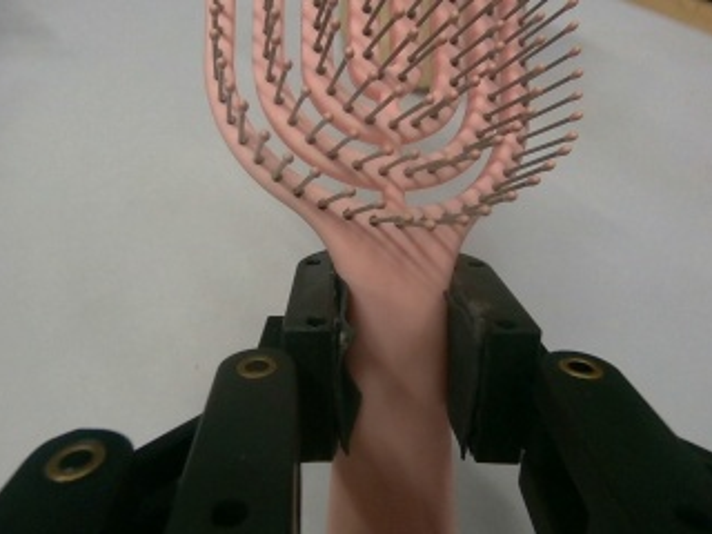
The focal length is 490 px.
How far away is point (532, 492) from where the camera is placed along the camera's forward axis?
7.2 centimetres

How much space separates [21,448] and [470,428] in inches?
5.84

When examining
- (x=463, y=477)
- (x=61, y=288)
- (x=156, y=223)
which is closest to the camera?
(x=463, y=477)

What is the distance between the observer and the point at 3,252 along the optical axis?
0.194 meters

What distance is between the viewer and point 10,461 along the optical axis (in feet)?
0.484

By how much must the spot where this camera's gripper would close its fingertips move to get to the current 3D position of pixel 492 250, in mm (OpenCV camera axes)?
(52, -13, 93)

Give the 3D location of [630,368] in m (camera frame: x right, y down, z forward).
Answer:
(0.099, 0.037, 0.177)

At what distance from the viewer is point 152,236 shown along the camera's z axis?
20.2 centimetres

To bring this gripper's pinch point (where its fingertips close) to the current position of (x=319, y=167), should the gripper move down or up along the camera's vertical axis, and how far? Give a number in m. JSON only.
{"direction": "up", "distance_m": 0.022}

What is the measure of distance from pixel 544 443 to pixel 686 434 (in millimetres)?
128

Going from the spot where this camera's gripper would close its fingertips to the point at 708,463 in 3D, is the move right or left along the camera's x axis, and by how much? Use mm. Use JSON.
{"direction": "right", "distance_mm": 40}

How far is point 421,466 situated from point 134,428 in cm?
11.3

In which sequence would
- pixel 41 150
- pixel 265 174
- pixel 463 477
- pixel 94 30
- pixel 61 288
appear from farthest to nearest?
pixel 94 30, pixel 41 150, pixel 61 288, pixel 463 477, pixel 265 174

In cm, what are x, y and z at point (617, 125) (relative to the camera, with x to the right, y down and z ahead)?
(13.9, -7.5, 25.9)

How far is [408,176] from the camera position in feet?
0.260

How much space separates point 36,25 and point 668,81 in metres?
0.385

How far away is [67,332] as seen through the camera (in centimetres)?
17.4

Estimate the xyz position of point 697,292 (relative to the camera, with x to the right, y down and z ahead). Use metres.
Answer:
(0.138, 0.010, 0.198)

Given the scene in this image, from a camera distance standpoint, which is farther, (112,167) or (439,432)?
(112,167)

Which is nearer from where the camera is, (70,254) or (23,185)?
(70,254)

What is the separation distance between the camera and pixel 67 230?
0.662 ft

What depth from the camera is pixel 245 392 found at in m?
0.064

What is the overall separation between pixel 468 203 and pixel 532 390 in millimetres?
31

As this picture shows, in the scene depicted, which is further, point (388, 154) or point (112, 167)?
point (112, 167)

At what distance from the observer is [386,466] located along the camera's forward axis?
3.22 inches

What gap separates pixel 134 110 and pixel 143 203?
0.069m

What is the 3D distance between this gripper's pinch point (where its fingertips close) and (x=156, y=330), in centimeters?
10.3
